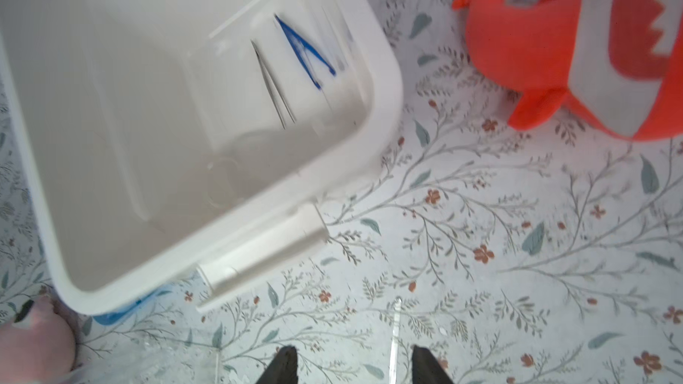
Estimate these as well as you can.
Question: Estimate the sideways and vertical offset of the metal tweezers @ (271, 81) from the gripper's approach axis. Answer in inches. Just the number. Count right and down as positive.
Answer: (-4.0, -3.5)

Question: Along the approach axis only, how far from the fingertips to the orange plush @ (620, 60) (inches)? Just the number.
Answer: 5.5

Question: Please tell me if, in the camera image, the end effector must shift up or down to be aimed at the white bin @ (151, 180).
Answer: up

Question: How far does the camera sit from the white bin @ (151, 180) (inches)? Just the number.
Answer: 9.1

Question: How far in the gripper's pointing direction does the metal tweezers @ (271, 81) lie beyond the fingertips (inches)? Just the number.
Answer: 11.7

